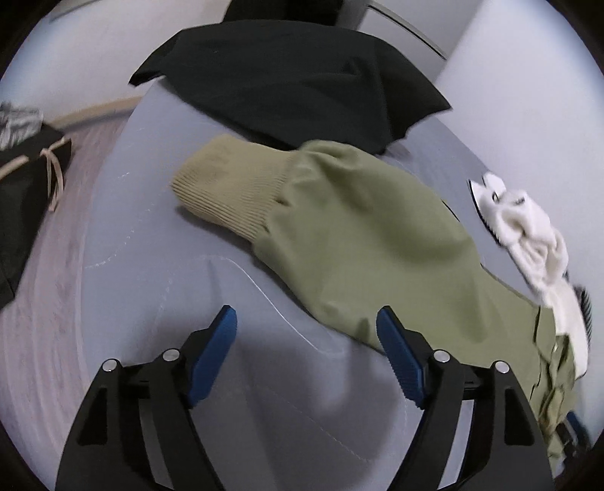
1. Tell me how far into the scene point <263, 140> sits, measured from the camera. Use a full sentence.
In camera coordinates, point <263, 140> has a depth of 214 mm.
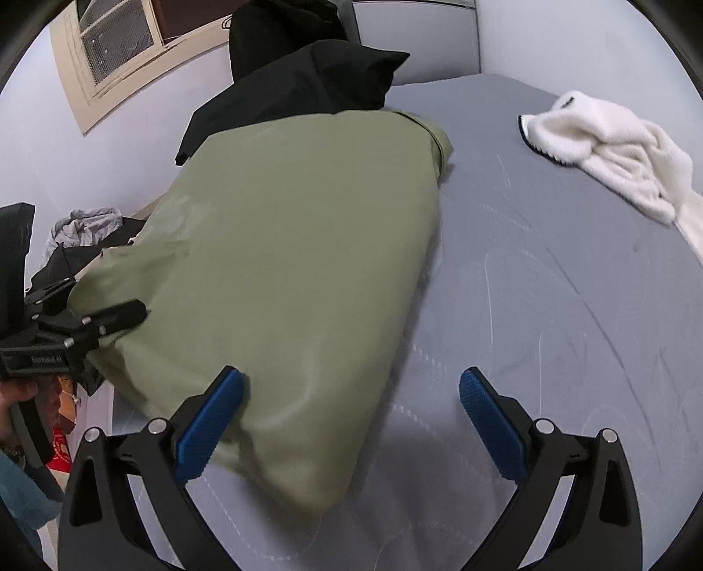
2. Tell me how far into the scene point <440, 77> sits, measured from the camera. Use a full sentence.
In camera coordinates, point <440, 77> has a depth of 755 mm.
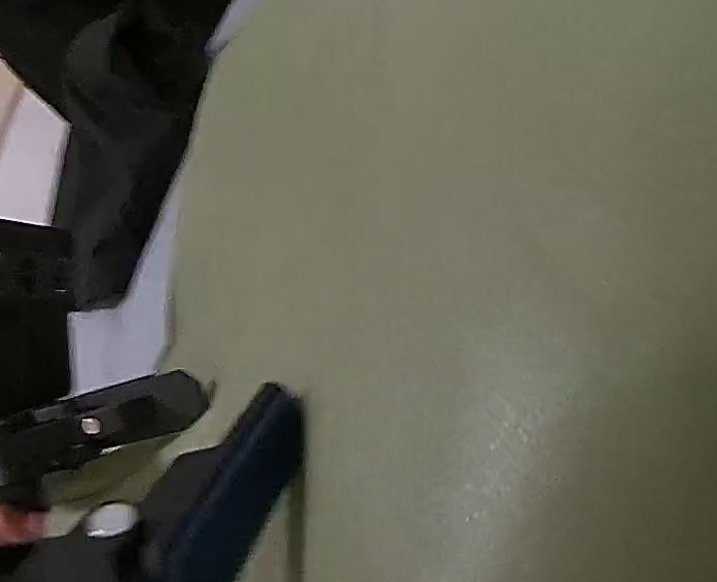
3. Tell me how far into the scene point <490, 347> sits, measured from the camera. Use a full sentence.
In camera coordinates, point <490, 347> has a depth of 78 mm.
